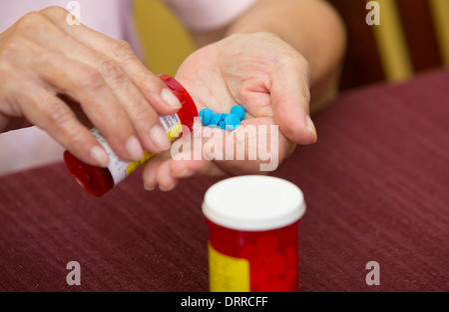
Q: Q: distance between the white bottle cap at [253, 203] and the red pill bottle at [124, 168], in millimeters?
A: 85mm
Q: Which of these two is further from the camera: the white bottle cap, the pile of blue pill?
A: the pile of blue pill
Q: i need the depth for the red pill bottle at [124, 168]
Report lengths in millimeters.
A: 441mm
Q: From the camera's point of view, is the point at [379, 247] or the point at [378, 95] farther away?
A: the point at [378, 95]
Q: the depth at the point at [126, 71], in millimeters?
A: 449mm
Q: The pile of blue pill at [223, 118] from the point at [126, 71], distance, in millimeters?
A: 73mm
Q: Give me the range from the camera to the point at [70, 253]. Report lengths in millimeters.
A: 482mm
Q: Based on this photo, what's the distance between the point at [379, 247] and the point at [70, 253], in millimeters?
A: 167mm
